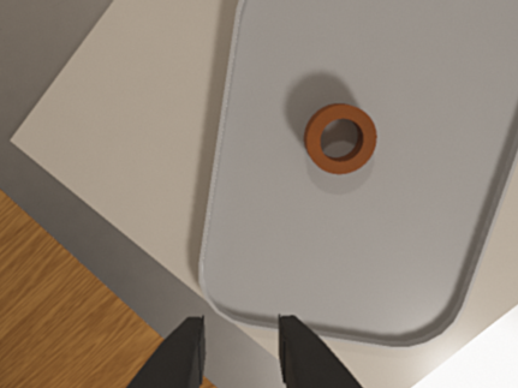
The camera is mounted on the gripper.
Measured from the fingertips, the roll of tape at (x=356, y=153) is 22.5 centimeters away.
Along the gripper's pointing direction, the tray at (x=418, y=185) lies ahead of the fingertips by 21.9 centimeters.
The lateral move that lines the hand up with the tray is 14.4 centimeters to the right.
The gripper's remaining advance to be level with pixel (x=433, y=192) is 21.9 centimeters.
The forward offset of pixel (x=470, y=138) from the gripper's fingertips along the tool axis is 21.6 centimeters.
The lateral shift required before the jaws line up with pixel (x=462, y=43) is 16.2 centimeters to the right.
